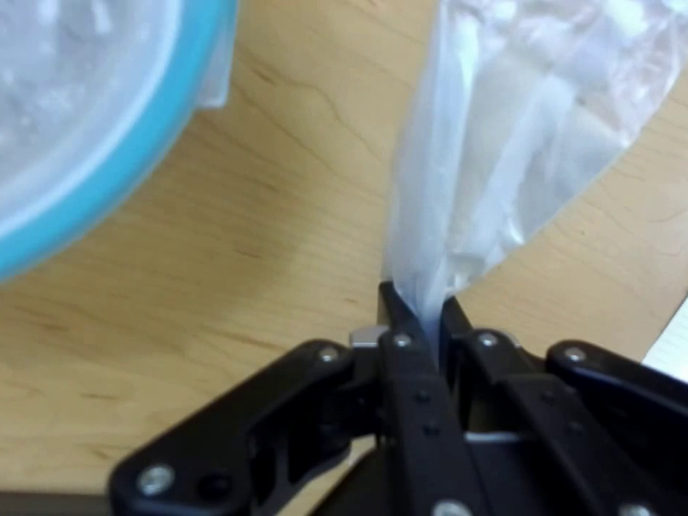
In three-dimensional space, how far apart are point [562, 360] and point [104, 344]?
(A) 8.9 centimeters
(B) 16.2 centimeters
B
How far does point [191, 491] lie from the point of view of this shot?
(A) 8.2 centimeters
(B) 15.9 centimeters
A
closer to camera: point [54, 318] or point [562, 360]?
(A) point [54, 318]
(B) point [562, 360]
B
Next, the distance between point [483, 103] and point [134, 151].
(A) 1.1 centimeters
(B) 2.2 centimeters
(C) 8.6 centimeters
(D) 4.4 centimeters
C
